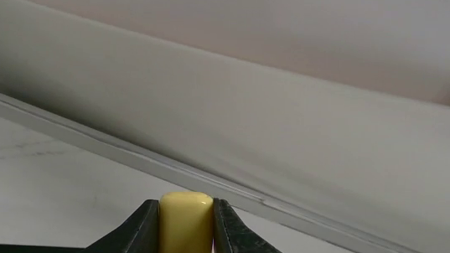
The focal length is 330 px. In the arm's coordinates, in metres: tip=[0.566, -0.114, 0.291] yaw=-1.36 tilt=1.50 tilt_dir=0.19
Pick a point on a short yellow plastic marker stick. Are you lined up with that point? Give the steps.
Short yellow plastic marker stick: pixel (186, 211)
Spot straight below the gripper: (186, 205)
Offset right in the image ≈ -0.004 m
Offset up in the image ≈ -0.011 m
Image right, in the arm's axes = (cos(yaw), sin(yaw)) = (cos(-1.36), sin(-1.36)) = (0.209, -0.978)
Image up, in the arm's axes = (-sin(yaw), cos(yaw)) = (0.978, 0.209)
Move = offset right × image right + offset up × image up = -0.004 × (0.209, -0.978) + (-0.011) × (0.978, 0.209) = (-0.012, 0.002) m
New position = tip + move = (0.566, -0.114) + (-0.012, 0.002) = (0.554, -0.112) m
Length of the move = √((-0.012)² + 0.002²) = 0.012 m
Lined up (within 0.02 m)? 0.012 < 0.02, so yes
